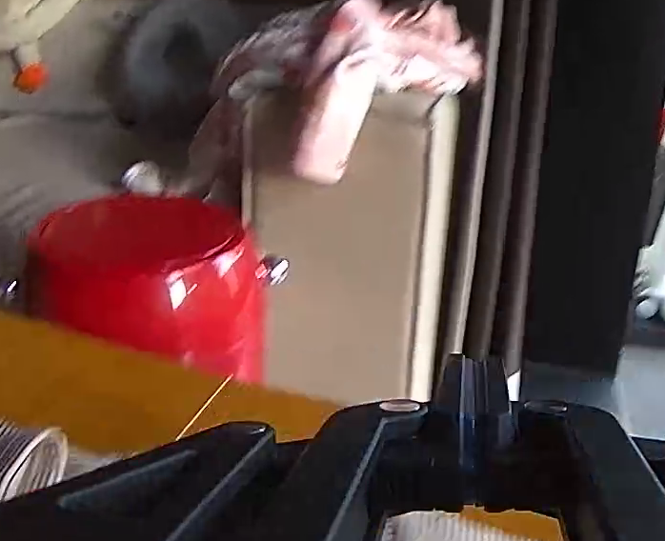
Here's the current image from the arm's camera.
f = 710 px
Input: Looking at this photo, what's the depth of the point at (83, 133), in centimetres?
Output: 139.2 cm, roughly.
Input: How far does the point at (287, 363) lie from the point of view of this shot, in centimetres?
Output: That's 95.7 cm.
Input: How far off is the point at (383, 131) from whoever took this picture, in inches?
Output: Looks like 32.4 in.
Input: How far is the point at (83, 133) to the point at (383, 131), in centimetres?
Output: I get 81.9 cm.
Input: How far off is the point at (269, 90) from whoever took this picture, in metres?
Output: 0.874 m, roughly.
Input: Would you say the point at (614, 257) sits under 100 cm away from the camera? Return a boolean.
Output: false
